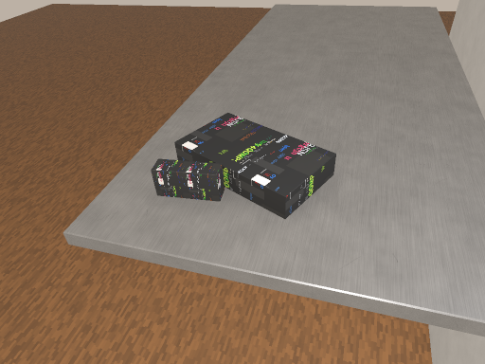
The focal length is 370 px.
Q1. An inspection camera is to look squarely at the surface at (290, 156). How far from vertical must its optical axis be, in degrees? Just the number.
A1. 0

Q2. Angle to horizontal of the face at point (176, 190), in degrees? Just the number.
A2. 90

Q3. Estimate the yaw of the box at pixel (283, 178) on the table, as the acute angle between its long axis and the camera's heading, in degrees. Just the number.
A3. 46

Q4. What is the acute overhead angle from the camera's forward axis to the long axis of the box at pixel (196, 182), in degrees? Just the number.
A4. 77

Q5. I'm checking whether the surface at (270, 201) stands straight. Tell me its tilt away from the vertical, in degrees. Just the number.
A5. 0

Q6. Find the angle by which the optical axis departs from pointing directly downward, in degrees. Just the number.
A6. 52

